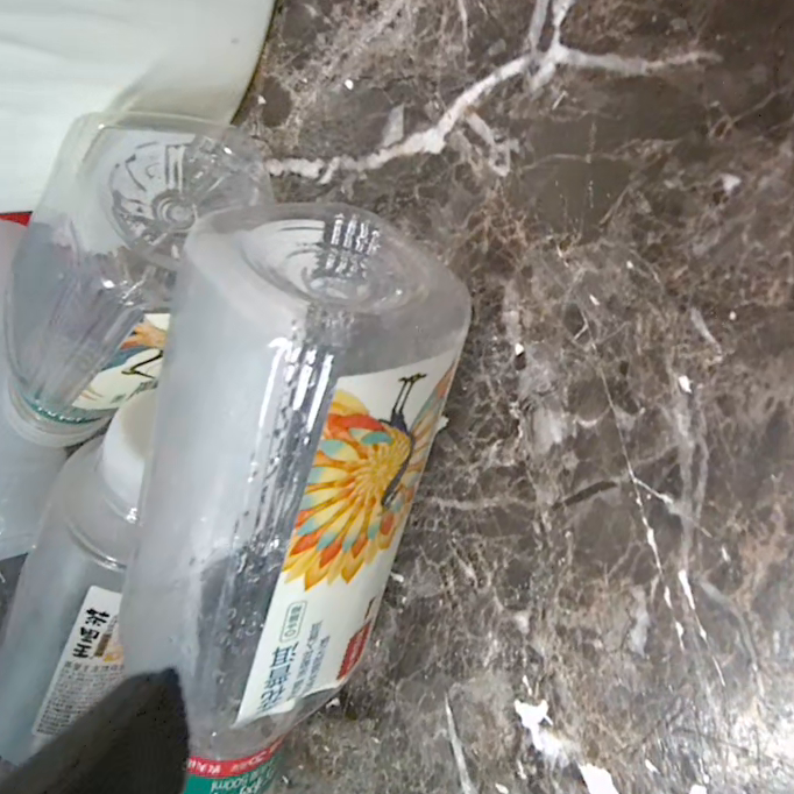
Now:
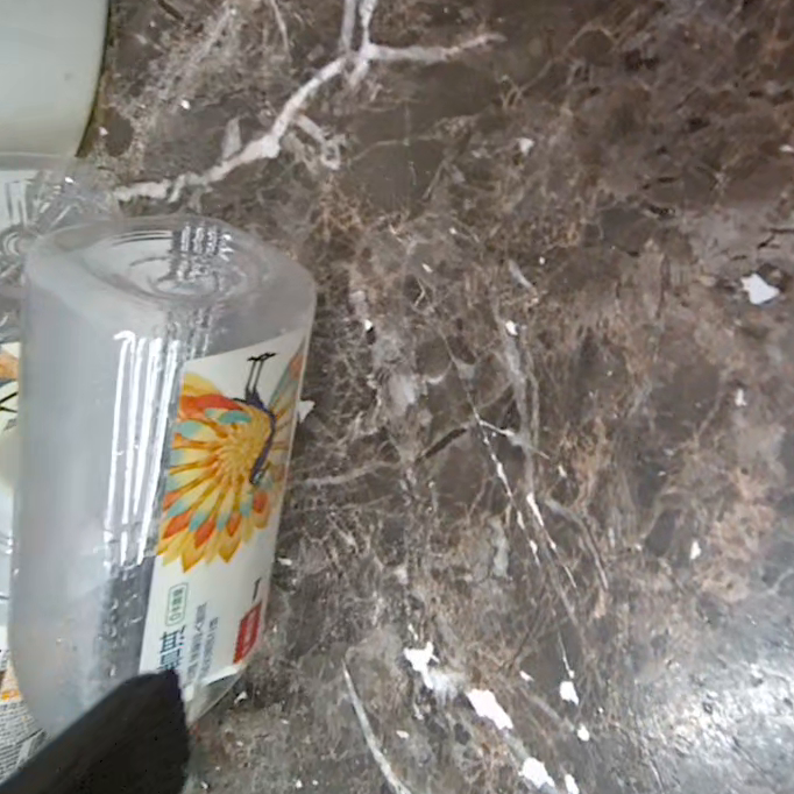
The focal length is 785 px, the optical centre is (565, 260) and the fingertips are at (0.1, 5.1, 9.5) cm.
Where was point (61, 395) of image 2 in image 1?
[201, 380]
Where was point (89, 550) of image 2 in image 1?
[212, 549]
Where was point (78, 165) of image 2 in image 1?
[233, 133]
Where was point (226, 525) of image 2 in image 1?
[352, 546]
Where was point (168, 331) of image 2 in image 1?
[319, 337]
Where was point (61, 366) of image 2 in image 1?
[206, 352]
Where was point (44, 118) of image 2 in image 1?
[207, 81]
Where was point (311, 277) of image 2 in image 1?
[464, 289]
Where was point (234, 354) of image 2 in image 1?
[386, 374]
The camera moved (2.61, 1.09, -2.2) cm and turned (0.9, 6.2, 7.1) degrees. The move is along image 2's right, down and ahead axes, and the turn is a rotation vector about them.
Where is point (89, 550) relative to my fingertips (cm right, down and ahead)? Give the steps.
Match in image 1: (212, 549)
Lens distortion: small
Without the rotation = (212, 549) rotated by (-0.9, -6.2, -7.1) degrees = (144, 629)
Disparity in y = 629 - 550 = 79 px
Pixels from centre = 629 - 260 = 369 px
Depth = (focal length * move down - pixels from centre * move ahead) / disparity = (785 * 1.09 - 369 * (-2.2)) / 79 = (855.65 - (-811.8)) / 79 = 1667.45 / 79 = 21.1 cm
Right of the camera: about -12.8 cm
Down from the camera: about 7.3 cm
Offset = (right, down, depth) - fingertips = (-12.8, 7.3, 21.1) - (0.1, 5.1, 9.5) = (-12.9, 2.2, 11.6) cm
If I closed now, would that point be between the fingertips? no
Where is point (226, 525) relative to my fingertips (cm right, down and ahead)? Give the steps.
Match in image 1: (352, 546)
Lens distortion: small
Without the rotation = (352, 546) rotated by (-0.9, -6.2, -7.1) degrees = (296, 601)
Disparity in y = 601 - 525 = 76 px
Pixels from centre = 601 - 260 = 341 px
Depth = (focal length * move down - pixels from centre * move ahead) / disparity = (785 * 1.09 - 341 * (-2.2)) / 76 = (855.65 - (-750.2)) / 76 = 1605.85 / 76 = 21.1 cm
Right of the camera: about -9.2 cm
Down from the camera: about 6.7 cm
Offset = (right, down, depth) - fingertips = (-9.2, 6.7, 21.1) - (0.1, 5.1, 9.5) = (-9.3, 1.6, 11.6) cm
If I closed now, would that point be between the fingertips? no
